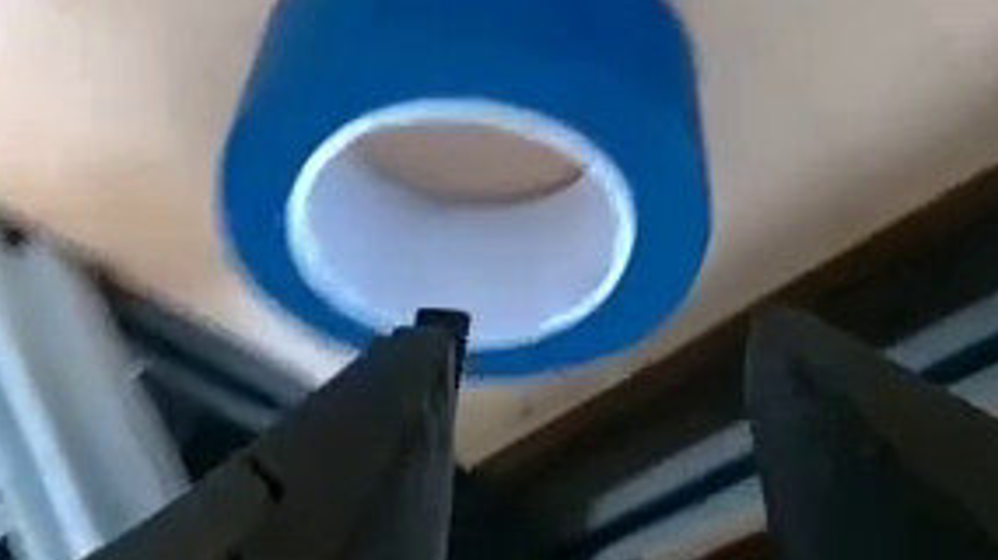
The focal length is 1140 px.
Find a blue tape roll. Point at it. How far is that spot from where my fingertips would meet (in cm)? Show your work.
Where the fingertips would meet: pixel (598, 360), depth ≈ 10.9 cm
Blue tape roll: pixel (470, 19), depth ≈ 13.4 cm
Forward = object depth - fingertip depth = 13.4 - 10.9 = 2.5 cm
Right of the fingertips ≈ -1.2 cm
Down from the fingertips ≈ -3.6 cm
Distance = √(forward² + right² + down²) = √(2.5² + (-1.2)² + (-3.6)²) = 4.5 cm
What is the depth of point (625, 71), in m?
0.135
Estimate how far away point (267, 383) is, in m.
0.203
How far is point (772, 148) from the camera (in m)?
0.171
